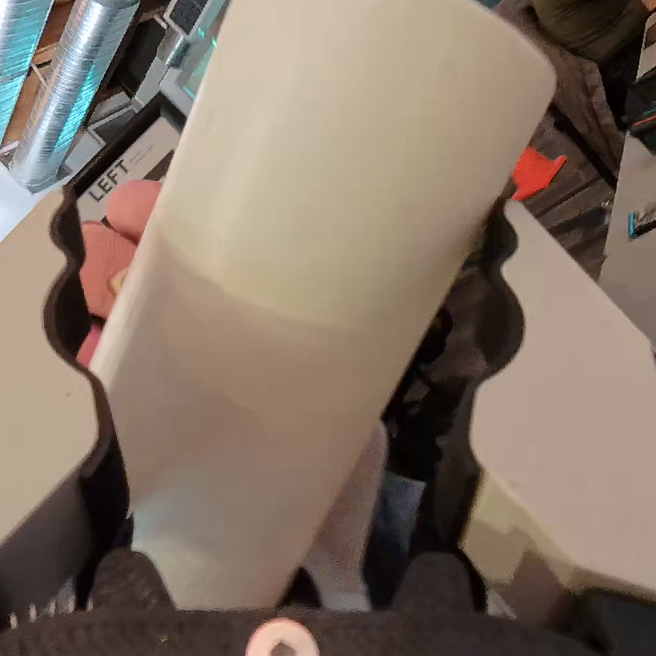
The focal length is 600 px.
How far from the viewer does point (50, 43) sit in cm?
430.1

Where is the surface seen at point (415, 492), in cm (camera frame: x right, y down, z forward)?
(7.2, 13.5, 56.3)

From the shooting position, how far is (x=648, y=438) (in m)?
0.080

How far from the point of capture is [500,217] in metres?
0.121

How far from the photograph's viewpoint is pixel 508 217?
0.119 m

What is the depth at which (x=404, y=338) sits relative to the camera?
126mm

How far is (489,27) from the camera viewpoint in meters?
0.099

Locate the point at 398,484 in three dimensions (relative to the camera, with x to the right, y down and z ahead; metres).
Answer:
(0.060, 0.132, 0.579)

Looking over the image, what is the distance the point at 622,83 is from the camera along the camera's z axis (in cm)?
186.5

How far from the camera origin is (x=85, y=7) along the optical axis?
11.842 ft

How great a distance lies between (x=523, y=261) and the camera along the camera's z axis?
10.8 centimetres
